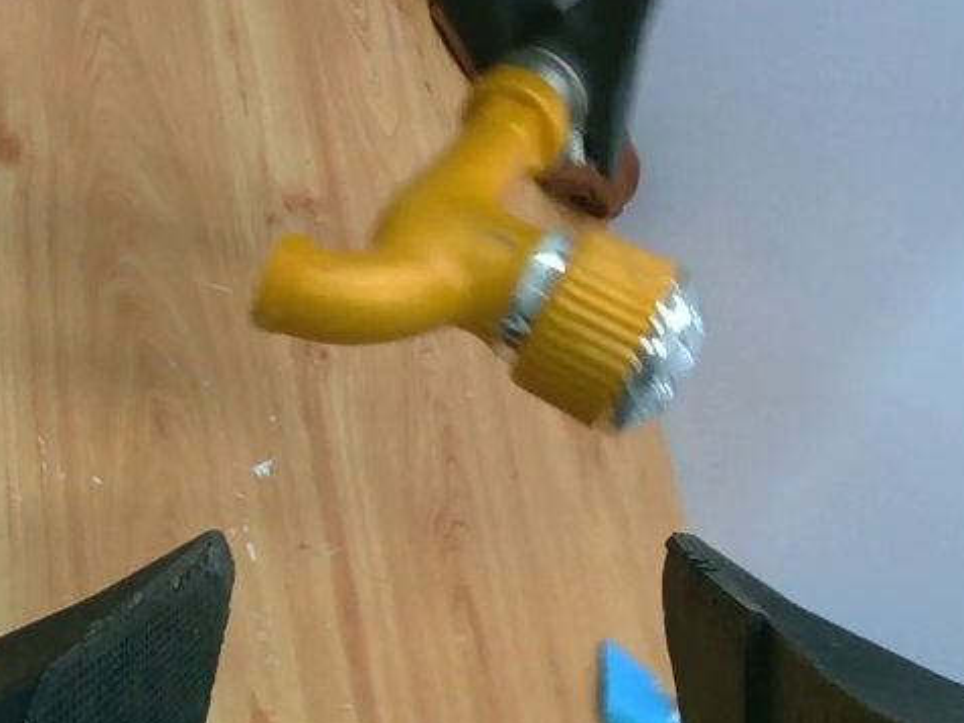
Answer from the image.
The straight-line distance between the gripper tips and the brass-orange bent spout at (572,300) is 5.5 cm.
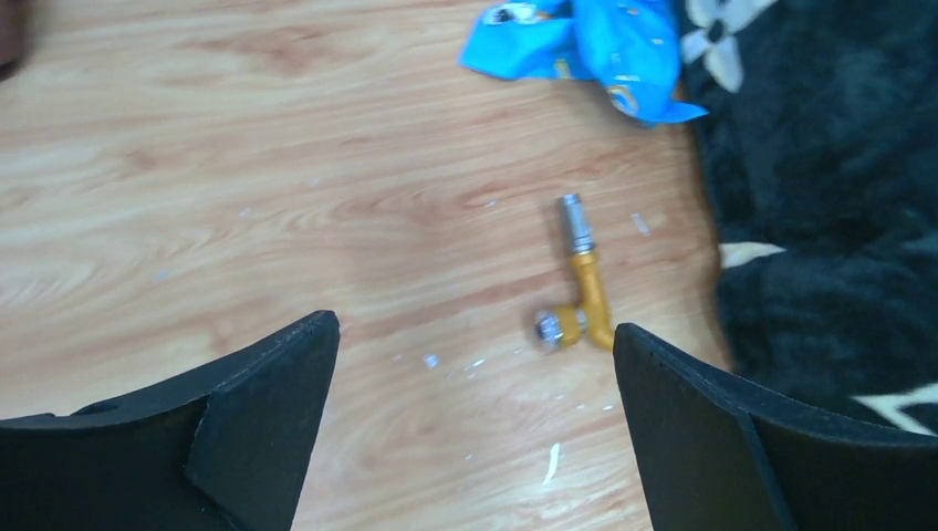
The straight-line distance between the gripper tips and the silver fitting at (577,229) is 30.4 cm.
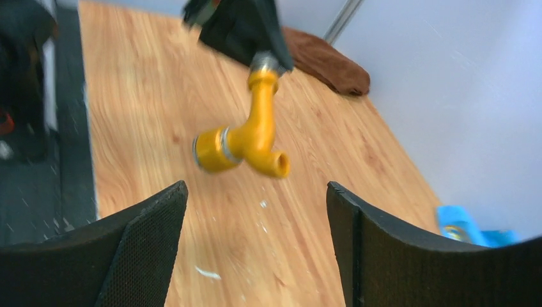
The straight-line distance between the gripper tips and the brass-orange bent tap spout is 7.4 cm.
